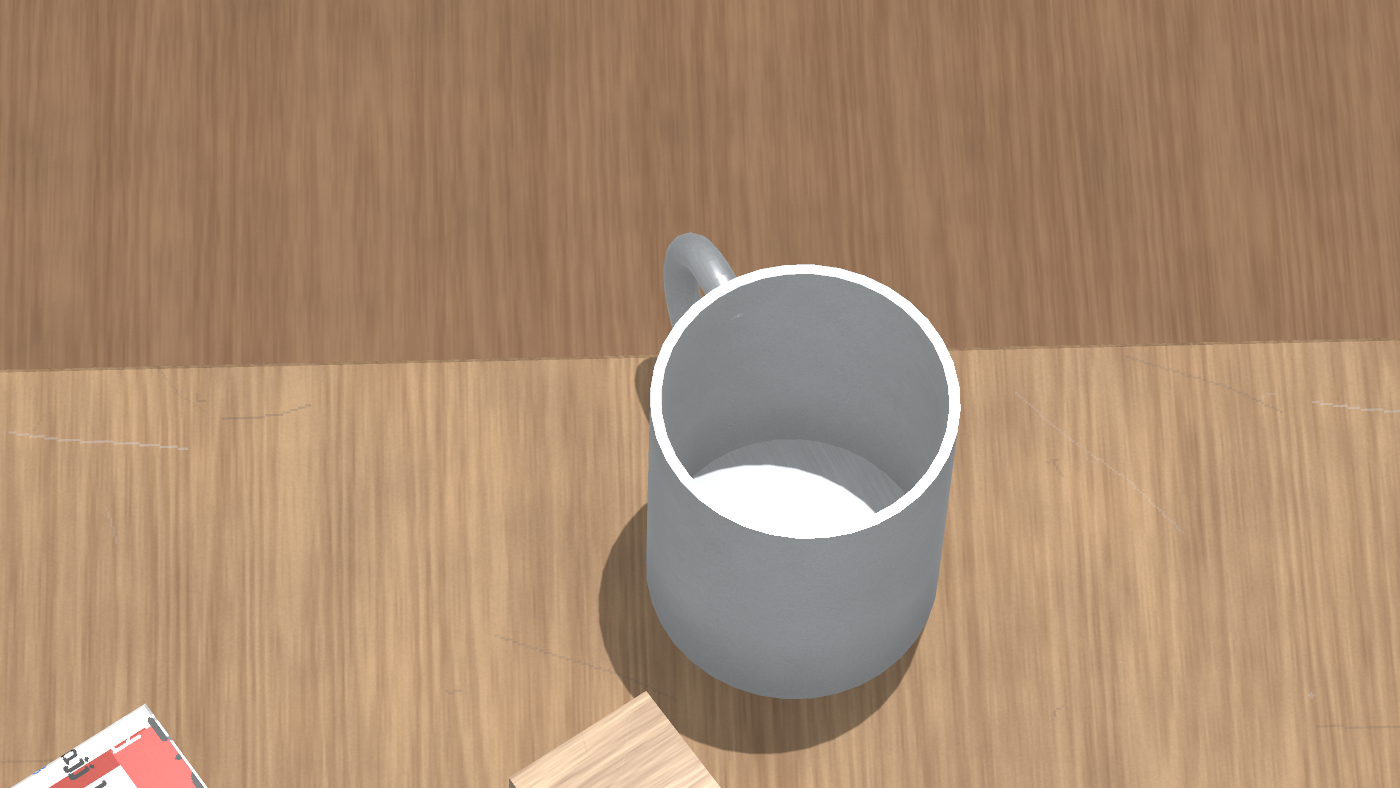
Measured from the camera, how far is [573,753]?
1.515m

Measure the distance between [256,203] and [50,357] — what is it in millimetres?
122

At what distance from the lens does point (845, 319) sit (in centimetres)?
154.0

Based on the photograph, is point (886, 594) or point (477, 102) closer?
point (886, 594)

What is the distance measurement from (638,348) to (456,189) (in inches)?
4.67

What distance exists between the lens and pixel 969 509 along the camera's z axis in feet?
5.261

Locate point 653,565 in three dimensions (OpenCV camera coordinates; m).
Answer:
(-0.013, 0.048, 1.565)

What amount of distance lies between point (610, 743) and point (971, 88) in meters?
1.121

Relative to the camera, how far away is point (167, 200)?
256.4 centimetres

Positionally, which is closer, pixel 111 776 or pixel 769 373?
pixel 111 776

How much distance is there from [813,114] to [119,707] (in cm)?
106.9

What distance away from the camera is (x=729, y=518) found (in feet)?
4.875

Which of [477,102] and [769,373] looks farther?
[477,102]

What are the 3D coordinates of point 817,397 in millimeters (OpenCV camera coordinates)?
(34, 1, 1584)

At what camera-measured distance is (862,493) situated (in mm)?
1601

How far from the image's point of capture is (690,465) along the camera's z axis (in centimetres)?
159.4

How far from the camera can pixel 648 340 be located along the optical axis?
99.77 inches

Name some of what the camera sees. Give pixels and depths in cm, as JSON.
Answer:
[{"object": "mug", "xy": [795, 448], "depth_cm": 160.7}]
